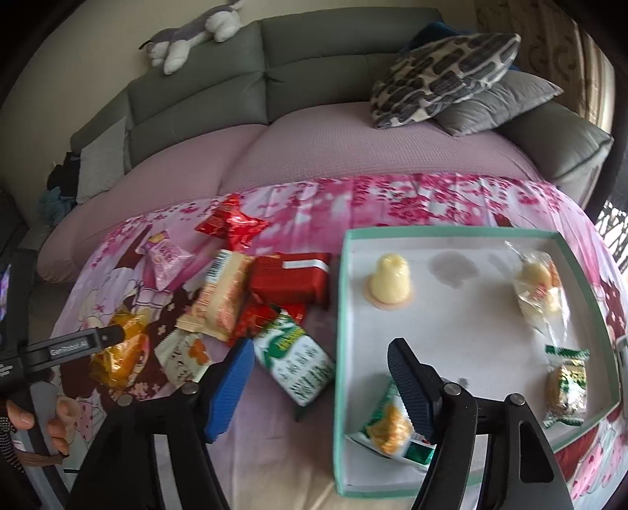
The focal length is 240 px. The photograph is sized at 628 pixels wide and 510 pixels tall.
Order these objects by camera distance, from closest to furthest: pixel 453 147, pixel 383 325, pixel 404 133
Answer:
pixel 383 325 → pixel 453 147 → pixel 404 133

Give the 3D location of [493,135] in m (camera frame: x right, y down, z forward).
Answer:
(0.430, -0.348, 0.399)

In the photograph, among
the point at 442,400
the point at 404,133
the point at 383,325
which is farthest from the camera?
the point at 404,133

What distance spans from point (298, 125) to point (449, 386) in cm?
67.4

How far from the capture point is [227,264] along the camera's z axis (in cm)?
22.5

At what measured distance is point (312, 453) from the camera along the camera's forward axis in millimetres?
145

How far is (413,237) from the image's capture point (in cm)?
23.6

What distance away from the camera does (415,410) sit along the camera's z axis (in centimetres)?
7.4

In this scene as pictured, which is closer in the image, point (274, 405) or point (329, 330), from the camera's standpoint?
point (274, 405)

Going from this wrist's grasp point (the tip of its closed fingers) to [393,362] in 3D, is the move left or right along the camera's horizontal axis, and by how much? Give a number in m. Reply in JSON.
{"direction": "right", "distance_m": 0.033}

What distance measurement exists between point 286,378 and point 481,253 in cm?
23.8

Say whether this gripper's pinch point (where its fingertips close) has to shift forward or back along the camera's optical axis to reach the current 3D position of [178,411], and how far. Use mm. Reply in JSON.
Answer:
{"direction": "back", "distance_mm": 70}

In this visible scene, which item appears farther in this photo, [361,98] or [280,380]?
[361,98]

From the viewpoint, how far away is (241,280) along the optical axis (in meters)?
0.226

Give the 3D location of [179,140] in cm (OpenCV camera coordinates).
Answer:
(-59.9, -58.6, 79.0)

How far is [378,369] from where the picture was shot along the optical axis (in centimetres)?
17.7

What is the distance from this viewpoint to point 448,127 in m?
0.399

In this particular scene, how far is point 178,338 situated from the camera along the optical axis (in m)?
0.209

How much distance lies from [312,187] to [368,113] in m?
0.362

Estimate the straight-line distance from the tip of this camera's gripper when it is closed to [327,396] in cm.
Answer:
7.2

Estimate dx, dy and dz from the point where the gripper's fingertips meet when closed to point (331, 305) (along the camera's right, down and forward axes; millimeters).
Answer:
(10, -10, 93)

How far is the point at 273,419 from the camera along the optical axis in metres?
0.166

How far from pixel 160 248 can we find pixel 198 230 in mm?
63

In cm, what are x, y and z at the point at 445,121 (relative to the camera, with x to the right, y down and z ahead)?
(28.4, -34.7, 40.3)

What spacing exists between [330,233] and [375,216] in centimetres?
6.2

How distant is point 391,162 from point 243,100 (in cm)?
73.8

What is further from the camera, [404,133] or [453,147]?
[404,133]
